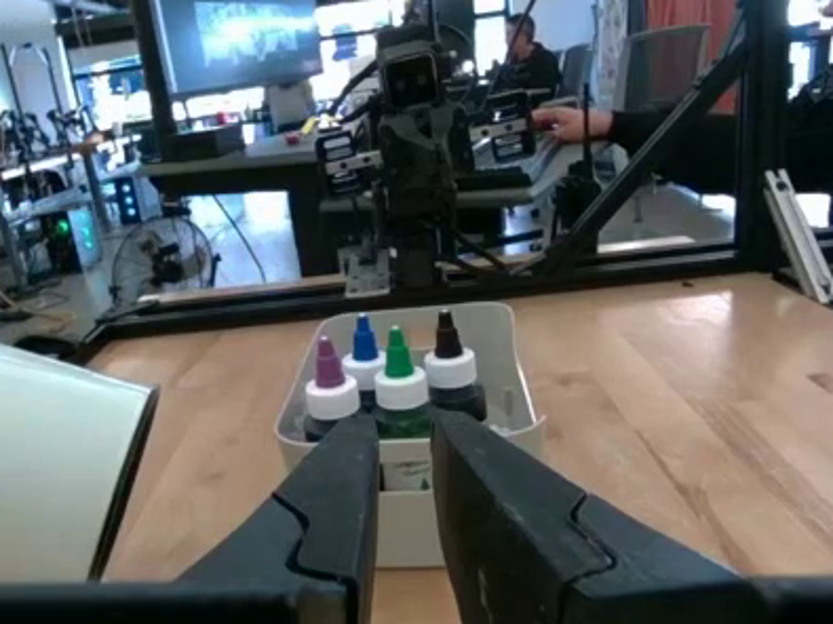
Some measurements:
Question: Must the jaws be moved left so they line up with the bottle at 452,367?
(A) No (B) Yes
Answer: (A) No

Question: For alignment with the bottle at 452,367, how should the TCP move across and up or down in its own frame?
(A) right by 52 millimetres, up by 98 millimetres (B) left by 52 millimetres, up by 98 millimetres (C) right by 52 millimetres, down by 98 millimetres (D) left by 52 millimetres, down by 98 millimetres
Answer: (C) right by 52 millimetres, down by 98 millimetres

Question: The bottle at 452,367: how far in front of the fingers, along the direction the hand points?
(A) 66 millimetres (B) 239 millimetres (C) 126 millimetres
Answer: (B) 239 millimetres

